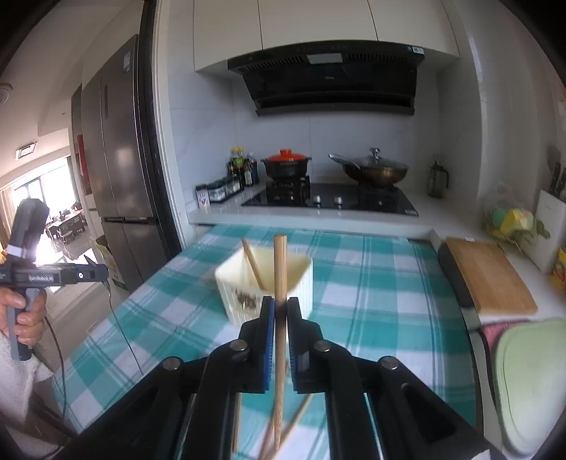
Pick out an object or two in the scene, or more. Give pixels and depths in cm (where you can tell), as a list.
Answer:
- chopstick (279,283): 13.1 cm
- smooth wooden board (489,279)

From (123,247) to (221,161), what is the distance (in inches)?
36.54

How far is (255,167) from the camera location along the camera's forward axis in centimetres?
130.9

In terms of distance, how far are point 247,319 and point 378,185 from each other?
30.12 inches

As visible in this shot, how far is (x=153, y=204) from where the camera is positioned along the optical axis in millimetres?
941

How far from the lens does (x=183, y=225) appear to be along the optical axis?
3.135 feet

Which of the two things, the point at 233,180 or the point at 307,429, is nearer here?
the point at 307,429

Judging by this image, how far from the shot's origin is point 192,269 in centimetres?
64.2

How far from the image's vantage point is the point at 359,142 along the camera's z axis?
108.5cm

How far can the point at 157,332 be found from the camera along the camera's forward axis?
0.415 meters

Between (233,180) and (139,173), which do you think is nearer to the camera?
(139,173)

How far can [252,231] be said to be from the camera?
0.838 metres

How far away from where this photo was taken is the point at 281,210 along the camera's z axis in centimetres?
87.1

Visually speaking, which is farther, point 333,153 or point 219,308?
point 333,153

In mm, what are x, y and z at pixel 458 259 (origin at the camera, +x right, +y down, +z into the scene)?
(469, 39, 424)

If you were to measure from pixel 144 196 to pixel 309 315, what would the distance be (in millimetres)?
991

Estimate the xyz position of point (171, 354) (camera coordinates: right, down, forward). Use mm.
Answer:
(-220, 225, 364)

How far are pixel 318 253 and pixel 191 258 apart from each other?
42.3 cm
